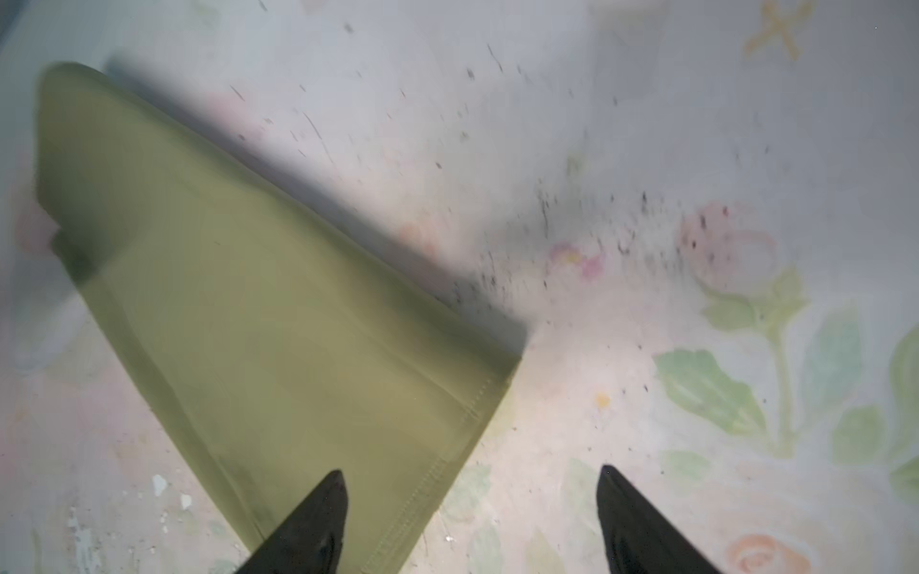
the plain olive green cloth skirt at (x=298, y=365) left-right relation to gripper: left
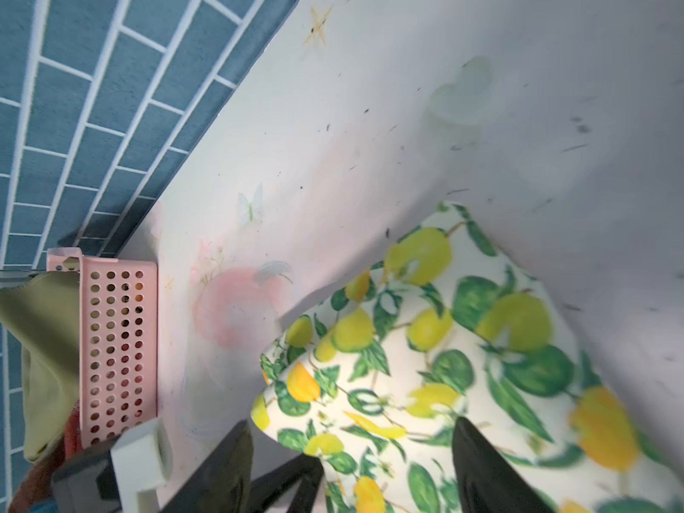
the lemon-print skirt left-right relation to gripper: right
